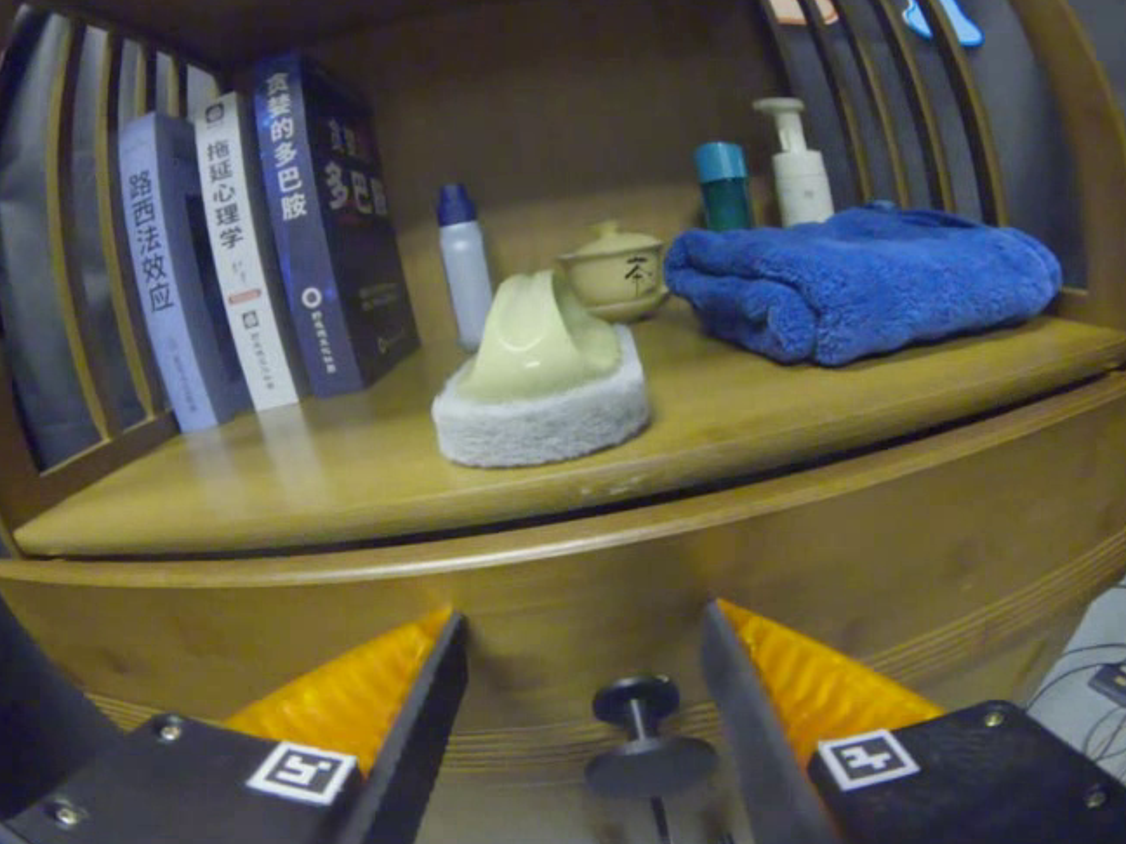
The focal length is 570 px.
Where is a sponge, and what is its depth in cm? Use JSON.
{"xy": [563, 426], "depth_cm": 17.3}
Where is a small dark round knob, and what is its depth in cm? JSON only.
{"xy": [657, 764], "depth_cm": 11.3}
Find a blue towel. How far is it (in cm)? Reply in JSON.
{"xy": [866, 282], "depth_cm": 20.0}
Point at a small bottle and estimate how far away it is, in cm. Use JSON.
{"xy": [456, 212], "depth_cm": 38.4}
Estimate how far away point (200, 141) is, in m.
0.28
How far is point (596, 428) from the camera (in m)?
0.18
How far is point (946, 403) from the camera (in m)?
0.17
